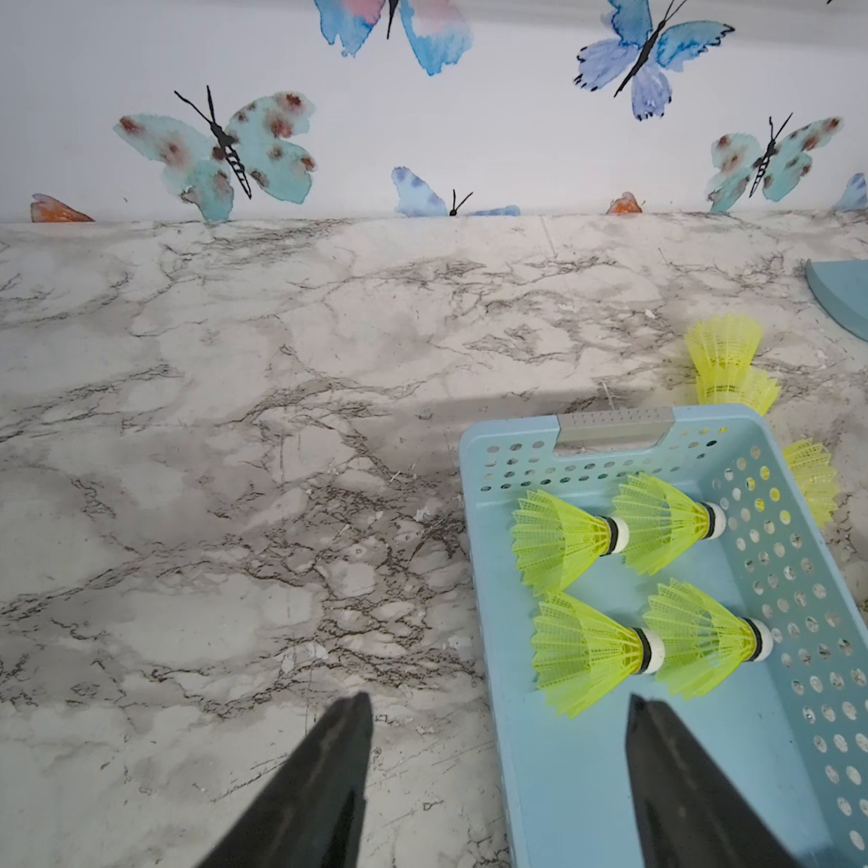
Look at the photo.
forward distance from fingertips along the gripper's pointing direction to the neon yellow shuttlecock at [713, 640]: 15.4 centimetres.
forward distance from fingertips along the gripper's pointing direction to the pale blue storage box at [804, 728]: 13.5 centimetres.
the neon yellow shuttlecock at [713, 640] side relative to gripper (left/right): Right.
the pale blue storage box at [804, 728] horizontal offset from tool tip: 19.4 centimetres to the right.
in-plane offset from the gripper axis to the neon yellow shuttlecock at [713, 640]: 13.4 centimetres to the right and 14.9 centimetres down.
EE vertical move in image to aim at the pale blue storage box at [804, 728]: Down.
